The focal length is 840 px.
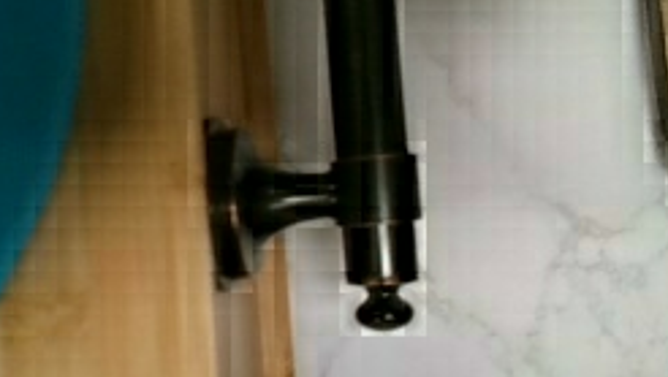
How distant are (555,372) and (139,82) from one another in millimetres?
200

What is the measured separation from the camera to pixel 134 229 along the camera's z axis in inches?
7.91

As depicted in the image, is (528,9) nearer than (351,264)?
No

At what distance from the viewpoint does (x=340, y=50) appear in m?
0.241

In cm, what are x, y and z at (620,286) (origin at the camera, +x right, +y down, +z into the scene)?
(10.6, 3.6, 31.8)

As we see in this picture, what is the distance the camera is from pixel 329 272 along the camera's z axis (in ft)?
1.081

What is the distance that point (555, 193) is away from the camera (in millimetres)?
321

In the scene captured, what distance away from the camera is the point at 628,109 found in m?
0.319

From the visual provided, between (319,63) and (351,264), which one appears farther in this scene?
(319,63)

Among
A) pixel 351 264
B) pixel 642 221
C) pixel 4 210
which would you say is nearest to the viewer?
pixel 4 210

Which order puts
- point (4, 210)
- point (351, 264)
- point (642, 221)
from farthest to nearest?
point (642, 221)
point (351, 264)
point (4, 210)

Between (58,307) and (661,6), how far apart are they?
0.754 ft

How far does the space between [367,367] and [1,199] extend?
179 millimetres

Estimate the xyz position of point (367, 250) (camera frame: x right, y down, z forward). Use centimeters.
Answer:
(0.9, 1.7, 23.5)

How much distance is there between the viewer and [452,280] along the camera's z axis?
0.325 m

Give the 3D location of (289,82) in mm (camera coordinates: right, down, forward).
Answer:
(-18, -42, 328)

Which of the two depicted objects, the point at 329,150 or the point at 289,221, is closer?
the point at 289,221

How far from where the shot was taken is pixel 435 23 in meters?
0.328

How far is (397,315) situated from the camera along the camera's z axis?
0.238 metres

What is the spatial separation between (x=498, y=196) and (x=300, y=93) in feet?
0.283

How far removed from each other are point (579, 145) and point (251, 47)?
12.9 cm

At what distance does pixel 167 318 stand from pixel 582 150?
18.6 centimetres

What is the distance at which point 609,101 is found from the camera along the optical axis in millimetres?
319
